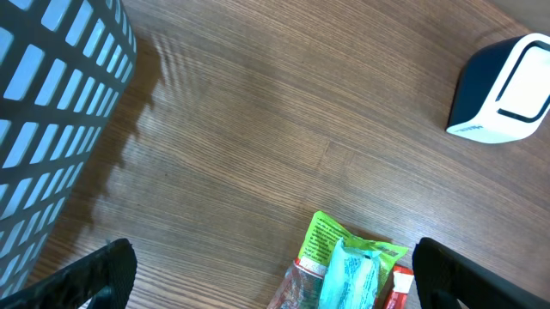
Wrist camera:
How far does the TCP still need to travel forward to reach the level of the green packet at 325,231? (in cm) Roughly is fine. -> 19 cm.
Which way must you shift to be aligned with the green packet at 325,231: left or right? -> Right.
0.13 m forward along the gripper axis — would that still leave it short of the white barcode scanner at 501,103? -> Yes.
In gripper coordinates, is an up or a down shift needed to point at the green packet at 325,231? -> Down.
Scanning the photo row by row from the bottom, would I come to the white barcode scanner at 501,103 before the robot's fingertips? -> No.
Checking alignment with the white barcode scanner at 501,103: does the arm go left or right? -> Right.
